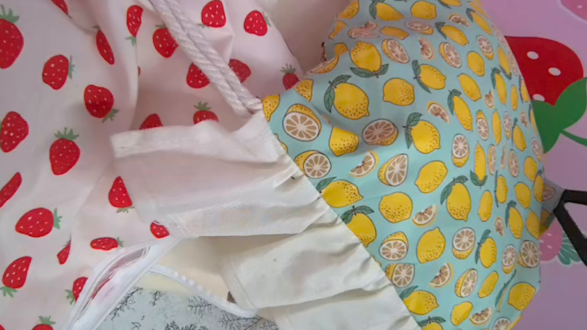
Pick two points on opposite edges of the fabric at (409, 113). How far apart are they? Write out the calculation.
True size: about 26.0 cm
Endpoints: (338, 16), (537, 286)
Size in pixels = sqrt((537 - 338)^2 + (286 - 16)^2) = 335 px
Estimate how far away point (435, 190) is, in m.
0.259
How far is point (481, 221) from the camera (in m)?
0.288
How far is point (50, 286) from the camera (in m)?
0.230
